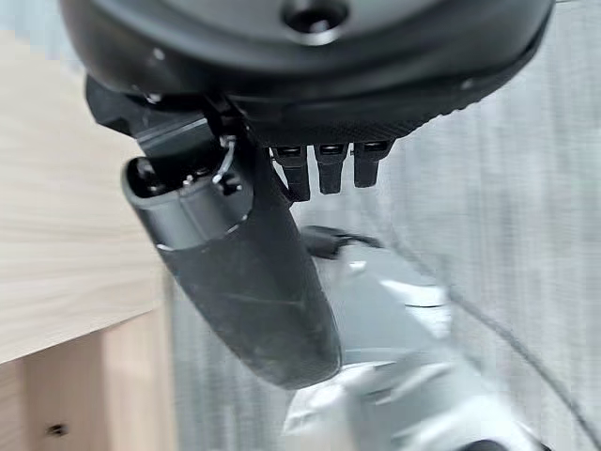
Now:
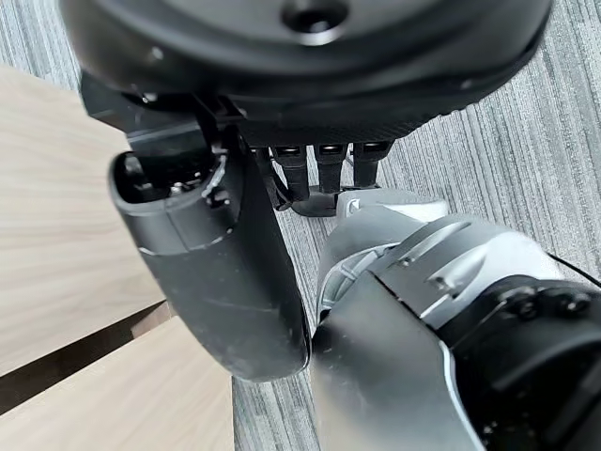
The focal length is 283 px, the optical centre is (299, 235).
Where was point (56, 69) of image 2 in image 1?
hidden
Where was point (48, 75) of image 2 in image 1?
hidden
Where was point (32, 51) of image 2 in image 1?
hidden
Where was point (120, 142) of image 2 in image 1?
hidden
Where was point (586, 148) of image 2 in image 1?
out of view
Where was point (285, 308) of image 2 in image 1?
on the gripper
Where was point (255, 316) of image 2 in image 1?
on the gripper
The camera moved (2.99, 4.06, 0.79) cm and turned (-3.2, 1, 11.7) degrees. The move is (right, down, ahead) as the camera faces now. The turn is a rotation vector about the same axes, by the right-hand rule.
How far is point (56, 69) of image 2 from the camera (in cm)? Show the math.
Match in image 1: hidden, so can't triangulate
Depth by eye ≈ 65.3 cm
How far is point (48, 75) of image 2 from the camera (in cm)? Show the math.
Match in image 1: hidden, so can't triangulate
Depth by eye ≈ 66.0 cm
